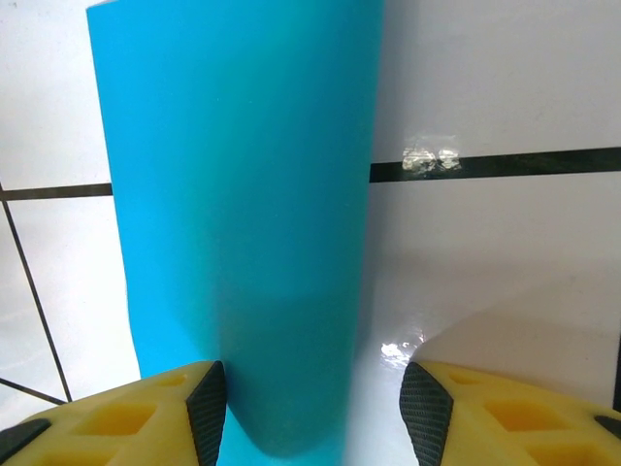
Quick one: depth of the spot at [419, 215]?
about 79 millimeters

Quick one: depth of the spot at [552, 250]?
about 70 millimeters

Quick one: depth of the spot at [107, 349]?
about 150 millimeters

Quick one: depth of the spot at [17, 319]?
about 177 millimeters

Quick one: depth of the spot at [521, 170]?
about 69 millimeters

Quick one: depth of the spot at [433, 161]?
about 75 millimeters

